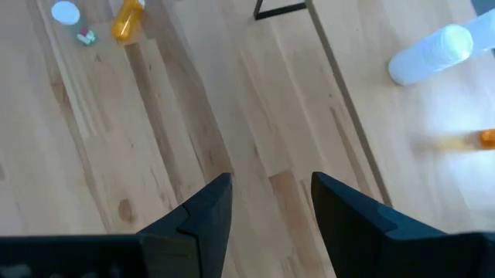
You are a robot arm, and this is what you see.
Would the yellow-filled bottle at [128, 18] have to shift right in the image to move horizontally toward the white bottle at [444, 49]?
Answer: yes
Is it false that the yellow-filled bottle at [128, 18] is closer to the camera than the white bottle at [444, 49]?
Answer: yes
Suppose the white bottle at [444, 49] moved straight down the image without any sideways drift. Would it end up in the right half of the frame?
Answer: yes
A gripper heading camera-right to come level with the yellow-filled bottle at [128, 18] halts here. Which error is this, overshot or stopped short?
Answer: overshot
